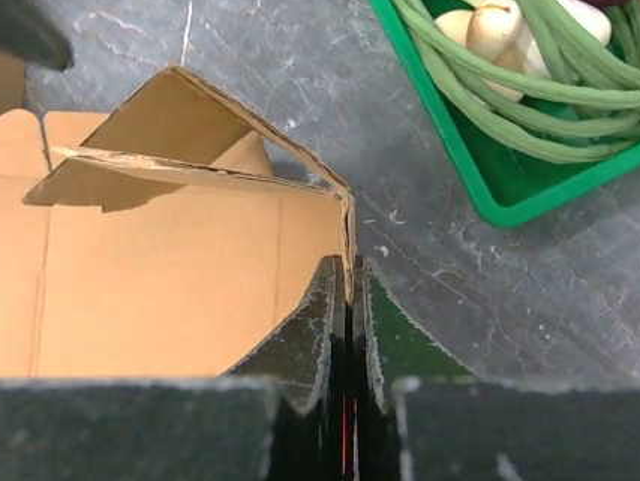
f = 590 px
which of the spot at (447,224) and the spot at (610,463) does the camera see from farther away
Reply in plain English.
Answer:
I think the spot at (447,224).
What is the true 3D distance from the spot at (516,194) to the spot at (447,224)? Reply in plain English.
Answer:
The distance is about 52 mm.
what is distance of the spot at (583,237) to the camera
Reply in plain English.
Answer:
I'd say 386 mm.
the depth at the spot at (600,236)? Reply in plain English.
Answer:
Maybe 384 mm.
From the camera, how far is the spot at (296,30)? Reply in plain English.
Answer:
The depth is 446 mm.
Need depth of the spot at (373,204) from the camera. Reply in plain English.
Answer:
I'd estimate 419 mm.
